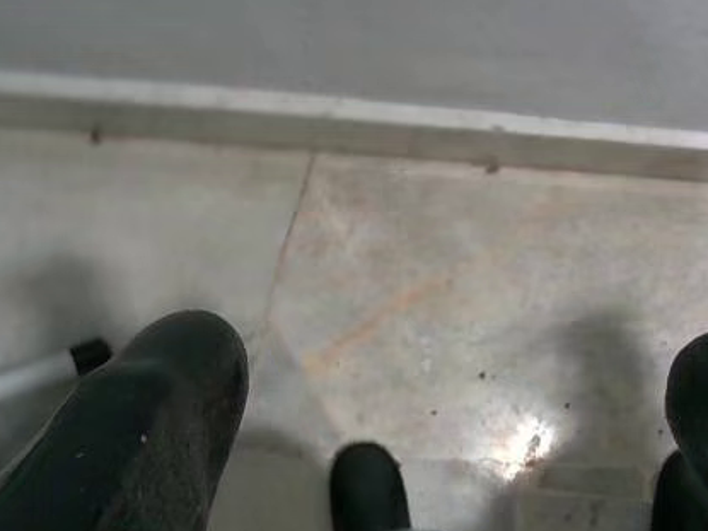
Give the depth of the surface at <24, 209> relative to the camera. In millimetres, please. Number only. Answer: 713
What distance is the surface at <63, 192> from the camera at? In millimetres, please. Number only. Answer: 713
Between the pale skirting strip seen at <408, 130> and the surface at <557, 7>, which is at greater depth? Answer: pale skirting strip seen at <408, 130>
Find the distance between the surface at <510, 473> and the camera. In millimetres, please. Number only. Answer: 642
The surface at <36, 448> and the surface at <662, 292>: which one is nearer to the camera? Answer: surface at <36, 448>
Compute the depth of the surface at <326, 258> in camera coordinates. In millimetres, please. Number only. Answer: 689
How distant is the surface at <510, 473> from the pale skirting strip seen at <408, 130>? In millimetres, please. Number only. Answer: 339
Judging from the image, how far is the surface at <326, 258> from the surface at <36, 448>? In millimetres, please. Number only. Answer: 622
